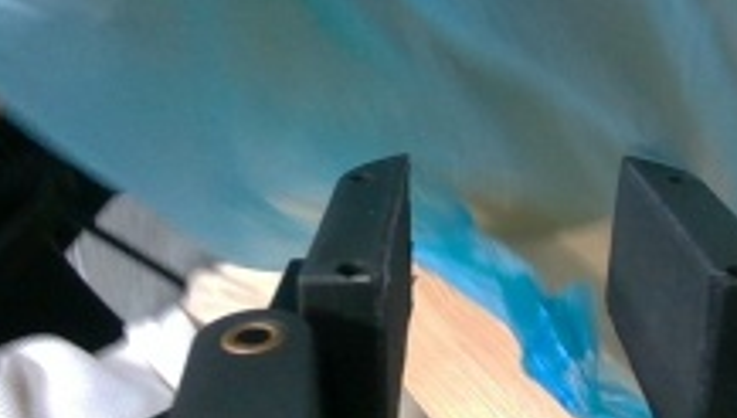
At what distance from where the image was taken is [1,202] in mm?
517

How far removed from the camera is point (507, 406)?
197 millimetres

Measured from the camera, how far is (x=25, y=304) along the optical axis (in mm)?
513

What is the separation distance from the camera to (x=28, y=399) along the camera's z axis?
350mm

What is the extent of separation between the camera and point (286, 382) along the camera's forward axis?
66 millimetres

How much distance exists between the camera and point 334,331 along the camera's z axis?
0.075 metres

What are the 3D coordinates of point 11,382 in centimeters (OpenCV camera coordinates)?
(-16.2, 7.9, 35.6)

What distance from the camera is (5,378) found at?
35.7cm

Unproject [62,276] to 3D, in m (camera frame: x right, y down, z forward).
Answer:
(-0.205, 0.046, 0.523)

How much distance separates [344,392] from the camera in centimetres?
7.7

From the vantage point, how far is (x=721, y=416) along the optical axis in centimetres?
7.3
